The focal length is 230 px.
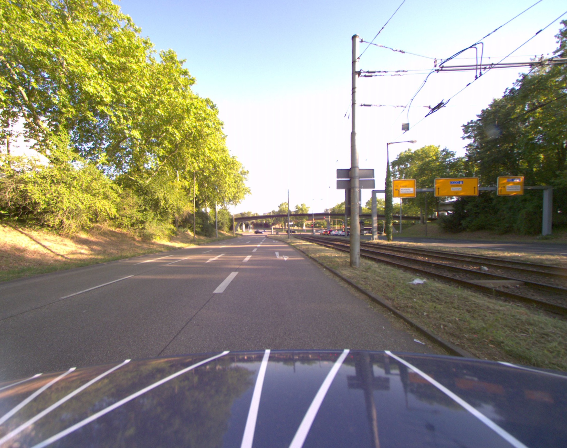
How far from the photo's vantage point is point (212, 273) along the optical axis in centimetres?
920

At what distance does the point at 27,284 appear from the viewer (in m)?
7.82

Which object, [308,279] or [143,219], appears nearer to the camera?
[308,279]

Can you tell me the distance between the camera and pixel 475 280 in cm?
767

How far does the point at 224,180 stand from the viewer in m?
42.4

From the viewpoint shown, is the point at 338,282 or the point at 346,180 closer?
the point at 338,282

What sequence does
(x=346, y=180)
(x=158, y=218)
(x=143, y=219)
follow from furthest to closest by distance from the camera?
(x=158, y=218) > (x=143, y=219) > (x=346, y=180)

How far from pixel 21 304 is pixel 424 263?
14446 millimetres

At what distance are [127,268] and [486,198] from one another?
49251mm

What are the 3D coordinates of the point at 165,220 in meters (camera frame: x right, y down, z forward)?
(-13.96, -0.40, 26.35)

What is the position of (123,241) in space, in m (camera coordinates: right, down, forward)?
(-14.32, 1.54, 19.69)

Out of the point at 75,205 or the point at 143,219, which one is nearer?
the point at 75,205

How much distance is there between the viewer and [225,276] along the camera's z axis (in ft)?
27.8

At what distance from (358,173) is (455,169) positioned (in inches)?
1656

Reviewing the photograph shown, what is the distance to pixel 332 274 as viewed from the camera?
318 inches

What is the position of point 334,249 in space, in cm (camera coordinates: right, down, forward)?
(393, 202, 1866)

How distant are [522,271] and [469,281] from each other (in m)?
3.60

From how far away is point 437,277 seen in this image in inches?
318

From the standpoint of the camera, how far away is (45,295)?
20.3ft

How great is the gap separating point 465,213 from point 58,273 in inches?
1987

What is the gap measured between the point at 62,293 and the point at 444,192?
106ft

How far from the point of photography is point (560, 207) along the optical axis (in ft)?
94.9

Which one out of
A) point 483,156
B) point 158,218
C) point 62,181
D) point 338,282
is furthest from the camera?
point 483,156
